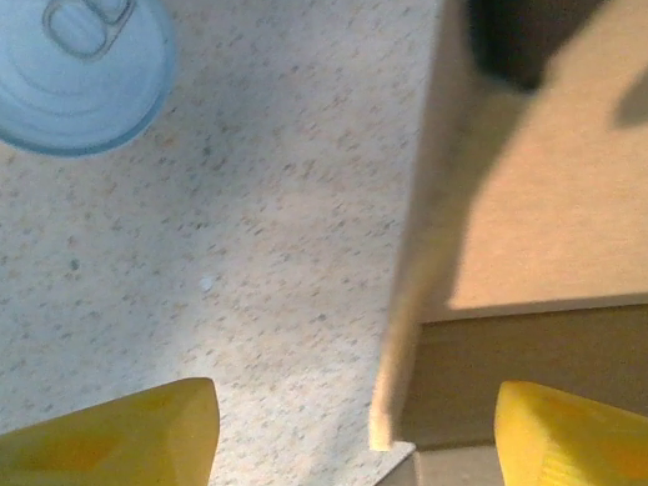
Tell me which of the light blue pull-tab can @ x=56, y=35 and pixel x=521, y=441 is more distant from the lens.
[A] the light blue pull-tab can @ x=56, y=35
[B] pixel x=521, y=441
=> [A]
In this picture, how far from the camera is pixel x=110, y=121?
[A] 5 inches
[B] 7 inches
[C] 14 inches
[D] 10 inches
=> [B]
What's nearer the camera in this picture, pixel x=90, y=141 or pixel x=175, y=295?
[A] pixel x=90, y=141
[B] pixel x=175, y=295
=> [A]
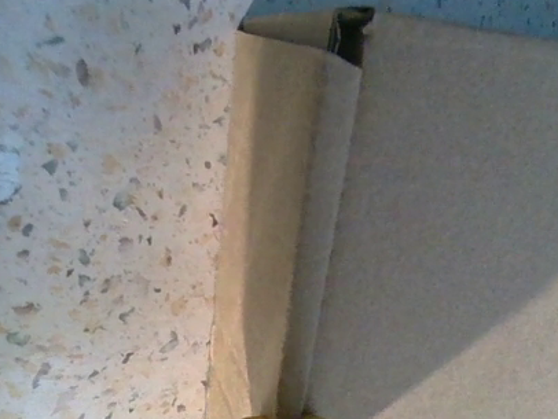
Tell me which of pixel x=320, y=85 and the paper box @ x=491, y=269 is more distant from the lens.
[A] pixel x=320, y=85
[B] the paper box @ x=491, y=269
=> [B]
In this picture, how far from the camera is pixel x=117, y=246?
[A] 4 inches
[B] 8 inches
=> [A]
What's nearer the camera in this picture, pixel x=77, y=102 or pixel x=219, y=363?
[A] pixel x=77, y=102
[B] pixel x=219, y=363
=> [A]
